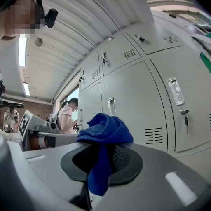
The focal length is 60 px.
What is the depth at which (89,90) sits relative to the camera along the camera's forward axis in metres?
0.48

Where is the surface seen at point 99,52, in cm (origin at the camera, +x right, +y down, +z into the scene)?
(-5.4, -51.8, 50.6)

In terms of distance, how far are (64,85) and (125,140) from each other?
2.99 m

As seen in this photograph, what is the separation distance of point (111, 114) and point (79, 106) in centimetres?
34.4

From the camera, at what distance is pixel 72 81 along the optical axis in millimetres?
2037

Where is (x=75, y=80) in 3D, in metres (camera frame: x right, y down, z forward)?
(-1.102, -0.904, 2.053)

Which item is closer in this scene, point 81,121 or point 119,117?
point 119,117

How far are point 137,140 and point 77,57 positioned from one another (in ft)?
7.34

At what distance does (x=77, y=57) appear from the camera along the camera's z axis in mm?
1500

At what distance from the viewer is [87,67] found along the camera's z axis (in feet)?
1.90

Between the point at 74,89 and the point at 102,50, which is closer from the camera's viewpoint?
the point at 102,50

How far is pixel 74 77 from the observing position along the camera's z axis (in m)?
1.93

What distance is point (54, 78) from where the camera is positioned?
2.01 m

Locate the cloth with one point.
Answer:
(105, 128)

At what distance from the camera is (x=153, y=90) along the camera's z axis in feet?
0.72

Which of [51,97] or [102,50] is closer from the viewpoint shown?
[102,50]

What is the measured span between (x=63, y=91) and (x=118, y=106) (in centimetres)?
315.4

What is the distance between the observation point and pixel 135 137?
23.1cm
